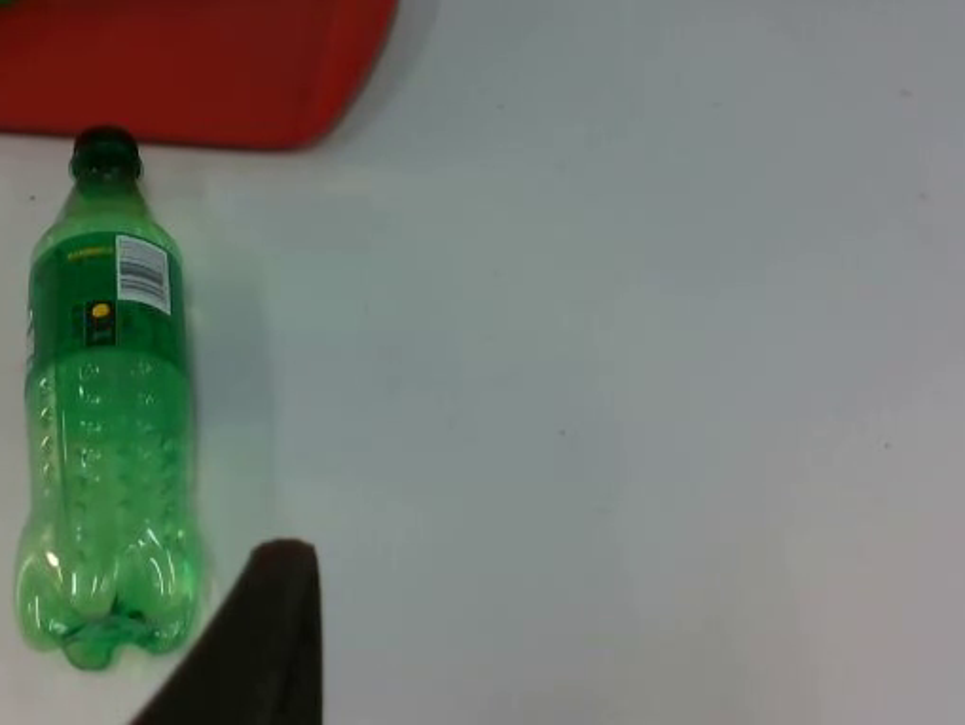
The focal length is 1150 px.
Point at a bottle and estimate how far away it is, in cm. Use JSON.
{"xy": [109, 555], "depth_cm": 38.7}
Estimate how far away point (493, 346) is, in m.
0.494
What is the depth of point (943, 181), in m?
0.552
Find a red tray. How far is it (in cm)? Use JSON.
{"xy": [209, 2], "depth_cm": 64.9}
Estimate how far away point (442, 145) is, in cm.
57.6
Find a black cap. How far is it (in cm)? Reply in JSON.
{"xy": [103, 150], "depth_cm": 51.6}
